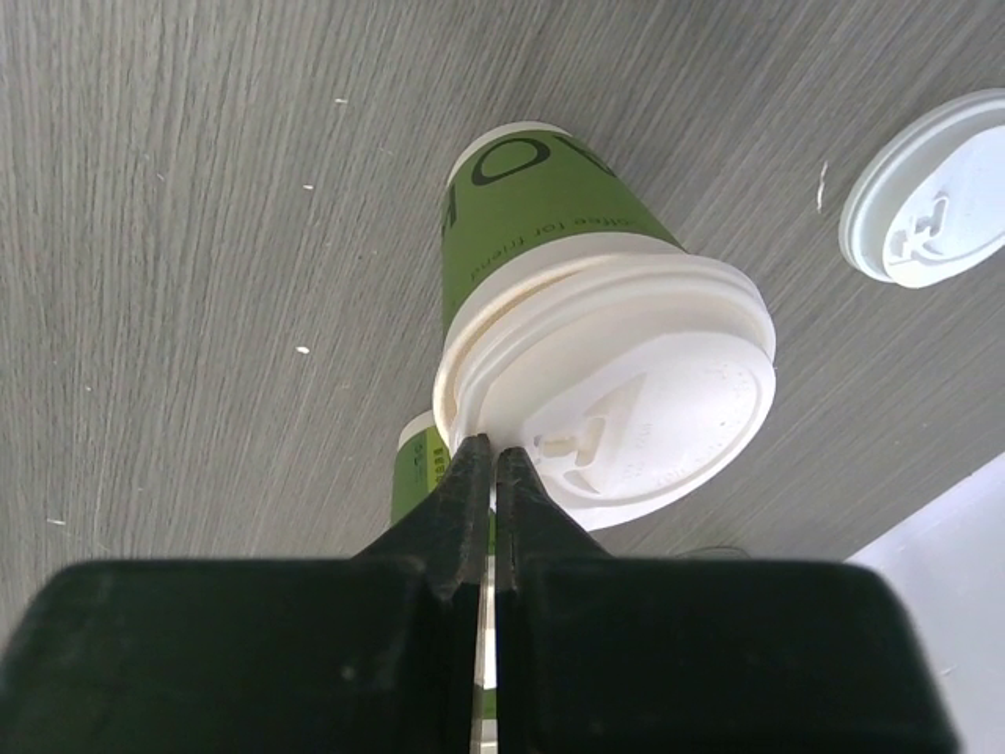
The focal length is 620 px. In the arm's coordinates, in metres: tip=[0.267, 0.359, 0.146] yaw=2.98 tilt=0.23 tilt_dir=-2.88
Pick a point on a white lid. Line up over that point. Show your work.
White lid: pixel (922, 219)
Where the gripper would land: (429, 197)
Error right in the image ≈ 0.211 m
Error up in the image ≈ -0.018 m
Image right, in the arm's axes = (cos(yaw), sin(yaw)) = (cos(2.98), sin(2.98)) = (-0.987, 0.161)
Image up, in the arm's axes = (-sin(yaw), cos(yaw)) = (-0.161, -0.987)
Move = error right · image right + error up · image up = 0.211 · (-0.987, 0.161) + (-0.018) · (-0.161, -0.987) = (-0.205, 0.052) m
New position = tip + move = (0.267, 0.359) + (-0.205, 0.052) = (0.062, 0.411) m
Distance to move = √((-0.205)² + 0.052²) = 0.211 m
Lined up already (within 0.02 m)? 0.211 ≥ 0.02, so no
